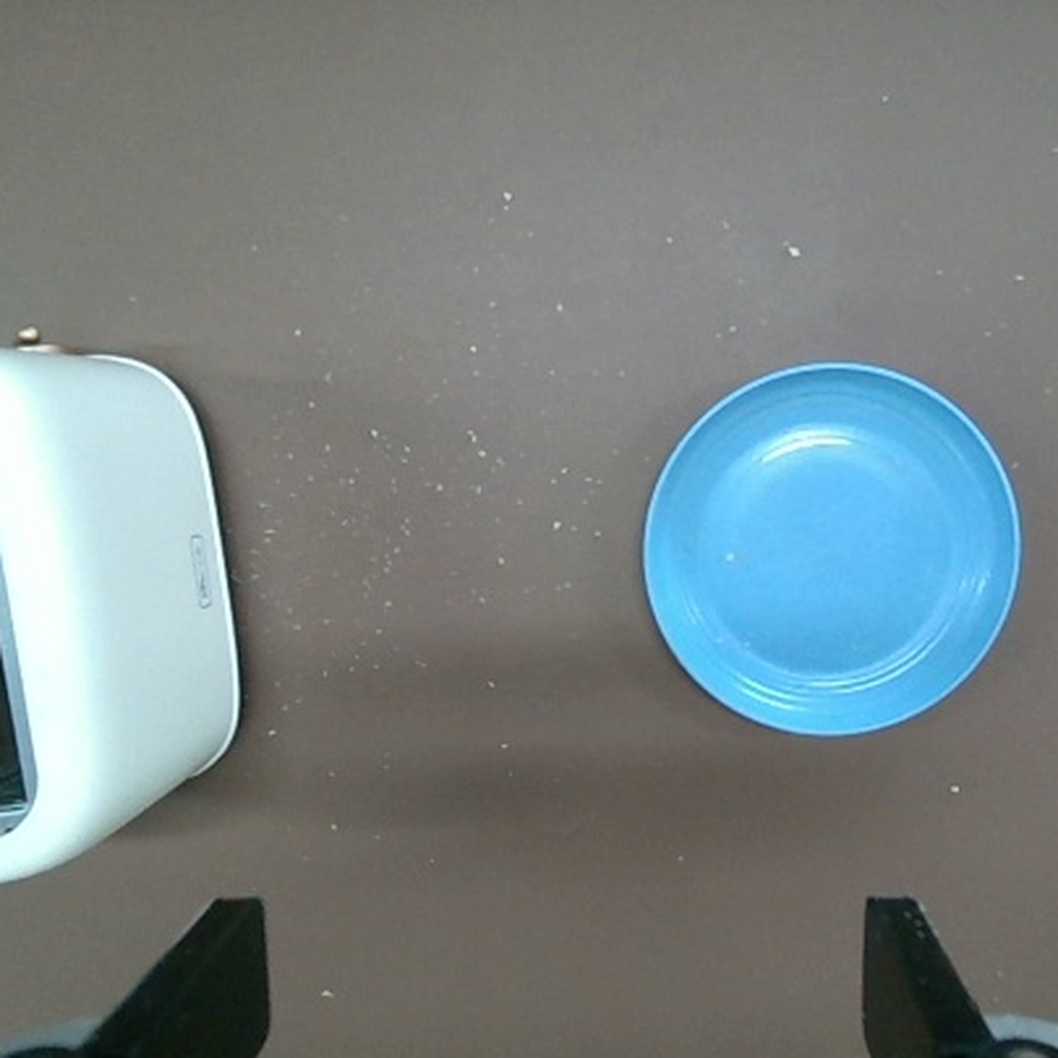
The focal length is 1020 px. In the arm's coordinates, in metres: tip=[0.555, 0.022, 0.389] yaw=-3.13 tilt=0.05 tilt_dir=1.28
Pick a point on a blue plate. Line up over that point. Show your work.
Blue plate: pixel (829, 549)
Going straight down, the gripper lands at: (626, 552)
Gap right in the image: about 0.111 m
Gap up in the image: about 0.001 m
Image right, in the arm's axes = (cos(yaw), sin(yaw)) = (cos(-3.13), sin(-3.13)) = (-1.000, -0.012)
Image up, in the arm's axes = (-sin(yaw), cos(yaw)) = (0.012, -1.000)
Move = gap right * image right + gap up * image up = 0.111 * (-1.000, -0.012) + 0.001 * (0.012, -1.000) = (-0.111, -0.002) m
Target = tip + move = (0.555, 0.022) + (-0.111, -0.002) = (0.444, 0.020) m
Length of the move = sqrt((-0.111)^2 + (-0.002)^2) = 0.111 m
Lined up before moving (within 0.02 m)? 0.111 >= 0.02, so no
